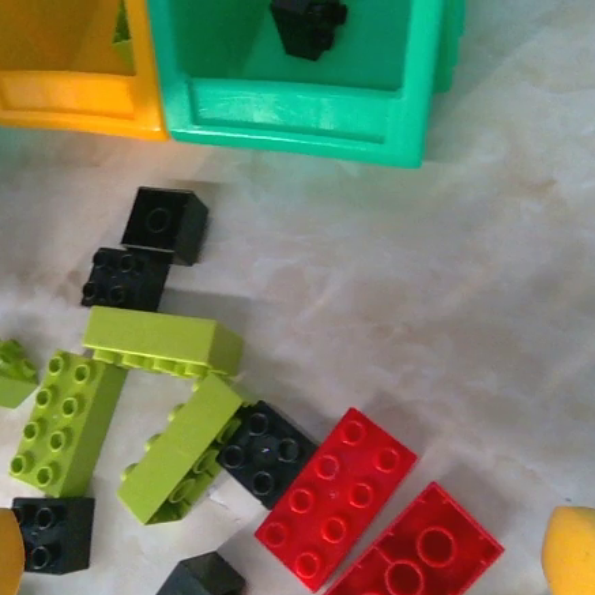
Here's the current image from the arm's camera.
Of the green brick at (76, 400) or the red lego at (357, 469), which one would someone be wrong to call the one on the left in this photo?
the red lego

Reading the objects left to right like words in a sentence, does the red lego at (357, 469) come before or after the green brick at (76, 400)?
after

